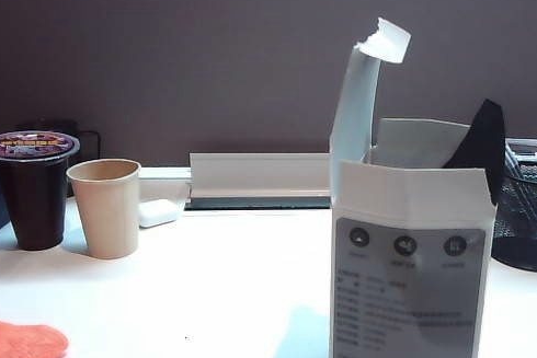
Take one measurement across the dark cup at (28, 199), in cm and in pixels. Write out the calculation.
Physical size ≈ 13.3 cm
Endpoints: (28, 130), (28, 250)
Size in the image = 250 - 130 = 120 px
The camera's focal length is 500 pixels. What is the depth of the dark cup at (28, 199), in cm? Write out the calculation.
Distance = focal length · physical size / size in the image = 500 · 13.3 / 120 = 55.4 cm
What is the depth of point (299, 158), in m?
0.754
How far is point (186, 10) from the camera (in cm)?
69.3
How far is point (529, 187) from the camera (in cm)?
52.1
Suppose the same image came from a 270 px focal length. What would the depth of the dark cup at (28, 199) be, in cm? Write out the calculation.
Distance = focal length · physical size / size in the image = 270 · 13.3 / 120 = 29.9 cm
